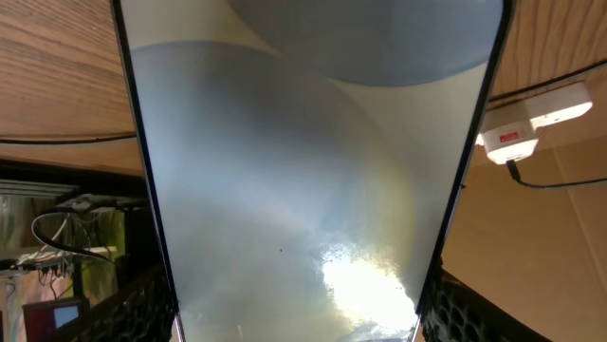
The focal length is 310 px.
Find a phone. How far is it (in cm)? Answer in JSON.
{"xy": [303, 191], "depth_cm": 7.3}
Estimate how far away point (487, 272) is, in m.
0.669
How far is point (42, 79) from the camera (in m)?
0.180
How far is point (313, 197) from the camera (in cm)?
7.4
